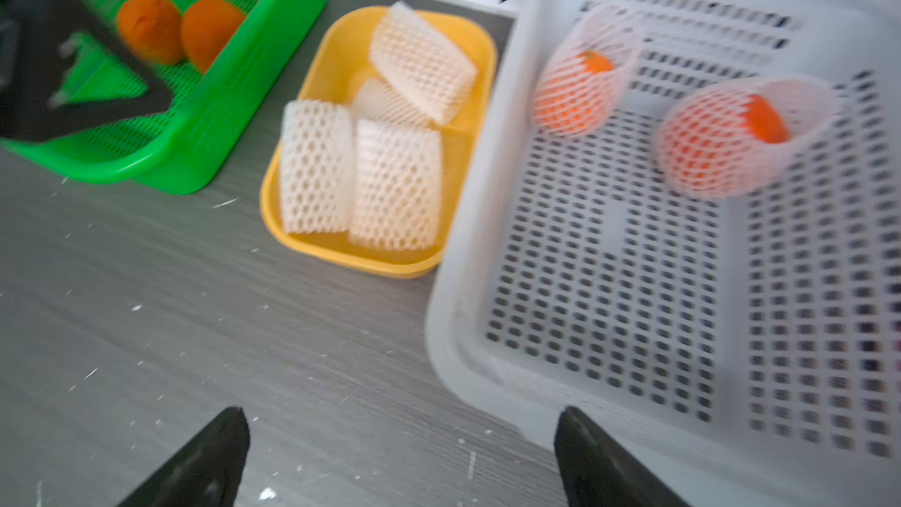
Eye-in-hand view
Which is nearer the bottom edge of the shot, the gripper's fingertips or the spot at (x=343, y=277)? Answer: the gripper's fingertips
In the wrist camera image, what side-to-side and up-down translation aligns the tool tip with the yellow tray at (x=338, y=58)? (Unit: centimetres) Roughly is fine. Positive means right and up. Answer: -7, +8
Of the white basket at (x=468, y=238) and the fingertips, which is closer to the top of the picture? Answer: the white basket at (x=468, y=238)
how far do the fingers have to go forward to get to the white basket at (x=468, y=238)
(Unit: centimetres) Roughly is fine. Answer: 12
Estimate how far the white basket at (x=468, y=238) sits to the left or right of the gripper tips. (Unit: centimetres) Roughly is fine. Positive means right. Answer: +4
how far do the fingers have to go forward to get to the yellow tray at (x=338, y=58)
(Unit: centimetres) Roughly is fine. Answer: 31
